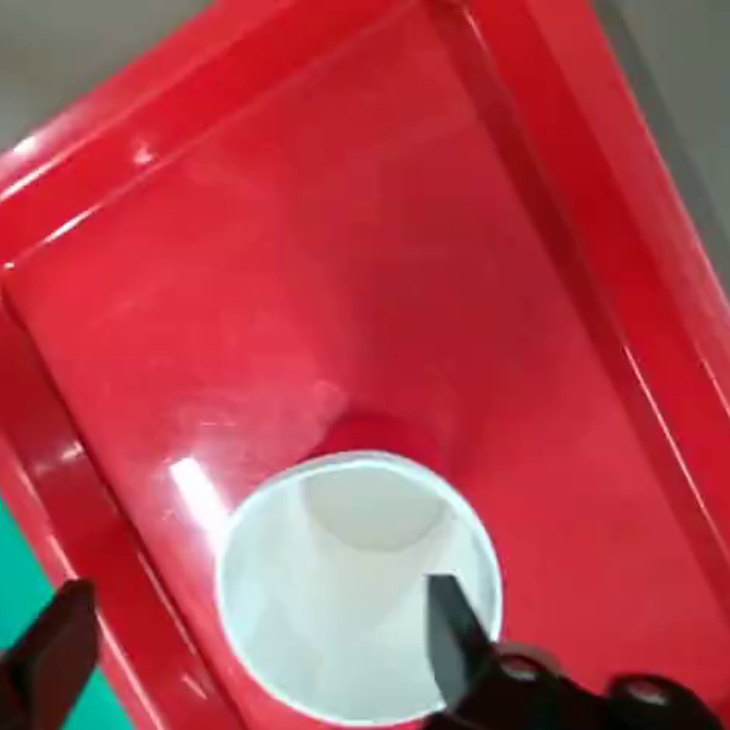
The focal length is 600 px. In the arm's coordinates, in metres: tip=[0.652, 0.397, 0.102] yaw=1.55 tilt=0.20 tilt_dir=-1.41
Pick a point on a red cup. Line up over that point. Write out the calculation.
Red cup: pixel (344, 586)
Going straight down, the gripper lands at: (320, 481)
Error right in the picture ≈ 0.014 m
Error up in the picture ≈ -0.026 m
Picture right, in the arm's axes = (cos(yaw), sin(yaw)) = (cos(1.55), sin(1.55)) = (0.021, 1.000)
Picture up, in the arm's axes = (-sin(yaw), cos(yaw)) = (-1.000, 0.021)
Move = error right · picture right + error up · picture up = 0.014 · (0.021, 1.000) + (-0.026) · (-1.000, 0.021) = (0.026, 0.013) m
New position = tip + move = (0.652, 0.397) + (0.026, 0.013) = (0.678, 0.410) m
Length of the move = √(0.026² + 0.013²) = 0.029 m
Lined up already (within 0.02 m)? 0.029 ≥ 0.02, so no
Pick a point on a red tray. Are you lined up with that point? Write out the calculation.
Red tray: pixel (546, 466)
Going straight down, the gripper lands at: (320, 481)
Error right in the picture ≈ 0.086 m
Error up in the picture ≈ 0.007 m
Picture right, in the arm's axes = (cos(yaw), sin(yaw)) = (cos(1.55), sin(1.55)) = (0.021, 1.000)
Picture up, in the arm's axes = (-sin(yaw), cos(yaw)) = (-1.000, 0.021)
Move = error right · picture right + error up · picture up = 0.086 · (0.021, 1.000) + 0.007 · (-1.000, 0.021) = (-0.005, 0.086) m
New position = tip + move = (0.652, 0.397) + (-0.005, 0.086) = (0.647, 0.483) m
Length of the move = √((-0.005)² + 0.086²) = 0.086 m
Lined up (within 0.02 m)? 0.086 ≥ 0.02, so no
